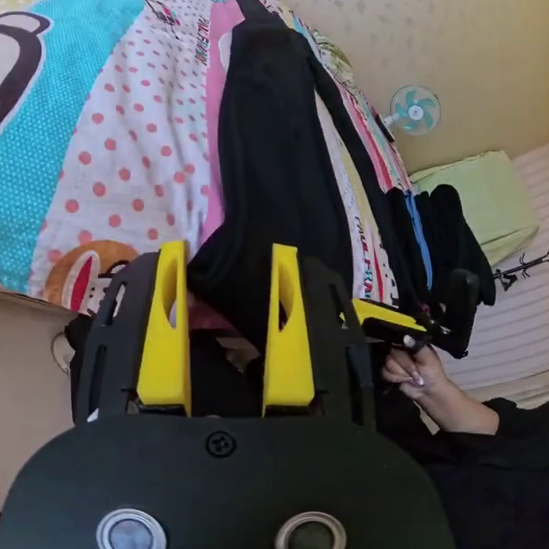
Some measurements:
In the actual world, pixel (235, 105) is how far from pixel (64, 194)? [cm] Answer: 23.3 cm
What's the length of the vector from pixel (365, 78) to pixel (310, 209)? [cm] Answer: 182.7 cm
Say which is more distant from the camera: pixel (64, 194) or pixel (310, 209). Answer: Pixel (310, 209)
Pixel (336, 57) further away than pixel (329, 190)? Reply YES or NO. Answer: YES
